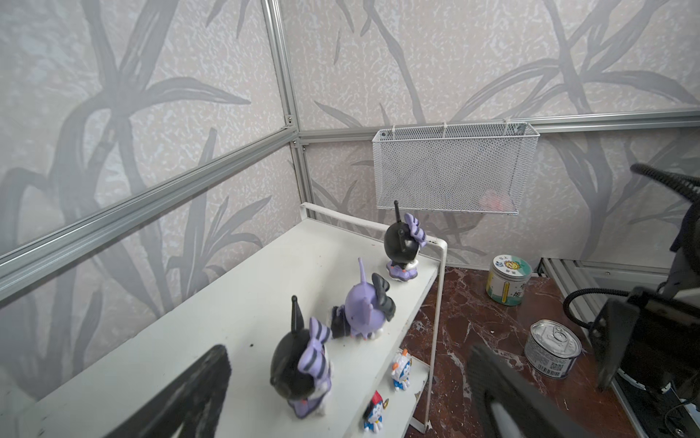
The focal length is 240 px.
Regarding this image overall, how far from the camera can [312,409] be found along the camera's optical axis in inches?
5.92

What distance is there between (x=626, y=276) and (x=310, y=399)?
890 mm

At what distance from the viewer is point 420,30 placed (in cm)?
56.3

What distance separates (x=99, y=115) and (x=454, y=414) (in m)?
0.694

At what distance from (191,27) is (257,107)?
19.6 cm

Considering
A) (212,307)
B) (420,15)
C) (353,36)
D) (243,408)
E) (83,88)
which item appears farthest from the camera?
(353,36)

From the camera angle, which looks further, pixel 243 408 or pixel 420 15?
pixel 420 15

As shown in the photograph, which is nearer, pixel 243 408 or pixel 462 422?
pixel 243 408

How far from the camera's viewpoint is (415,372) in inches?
13.20

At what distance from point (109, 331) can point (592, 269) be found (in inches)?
41.57

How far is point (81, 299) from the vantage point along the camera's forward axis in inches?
12.49

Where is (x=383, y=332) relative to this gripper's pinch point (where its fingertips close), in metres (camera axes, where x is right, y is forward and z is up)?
(0.029, 0.101, -0.034)

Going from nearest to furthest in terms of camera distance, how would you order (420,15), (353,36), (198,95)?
(198,95)
(420,15)
(353,36)

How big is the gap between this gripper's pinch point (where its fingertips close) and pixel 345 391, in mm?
88

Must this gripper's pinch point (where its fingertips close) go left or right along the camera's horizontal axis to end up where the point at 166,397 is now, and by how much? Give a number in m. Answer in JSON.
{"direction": "left", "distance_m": 0.049}

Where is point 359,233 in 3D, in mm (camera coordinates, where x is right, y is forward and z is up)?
(13, 312, -19)

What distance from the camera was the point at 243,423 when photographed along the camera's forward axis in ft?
0.499

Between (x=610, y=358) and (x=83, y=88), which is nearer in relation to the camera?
(x=610, y=358)

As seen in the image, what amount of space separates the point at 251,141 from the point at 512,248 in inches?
30.92

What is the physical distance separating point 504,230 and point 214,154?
775mm

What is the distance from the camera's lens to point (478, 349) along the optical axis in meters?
0.087

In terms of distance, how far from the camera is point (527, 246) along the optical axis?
2.367 ft

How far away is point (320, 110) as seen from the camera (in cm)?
71.4

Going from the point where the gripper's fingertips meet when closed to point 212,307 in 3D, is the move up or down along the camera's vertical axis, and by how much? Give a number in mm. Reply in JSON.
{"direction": "down", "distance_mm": 30}

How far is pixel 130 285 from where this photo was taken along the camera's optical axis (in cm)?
37.0

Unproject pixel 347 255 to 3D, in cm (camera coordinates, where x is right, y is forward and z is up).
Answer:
(-0.1, 28.1, -4.0)

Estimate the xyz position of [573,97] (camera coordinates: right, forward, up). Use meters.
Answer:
(0.493, 0.538, 0.247)
